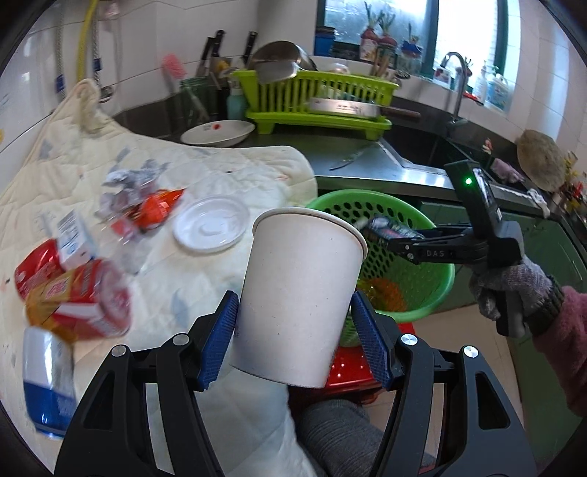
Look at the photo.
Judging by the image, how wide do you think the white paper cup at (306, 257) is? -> 5.3 centimeters.
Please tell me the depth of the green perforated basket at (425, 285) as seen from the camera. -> 36.2 centimeters.
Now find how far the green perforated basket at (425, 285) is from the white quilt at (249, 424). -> 36.5 centimeters.
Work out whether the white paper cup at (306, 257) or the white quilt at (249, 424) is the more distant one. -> The white quilt.
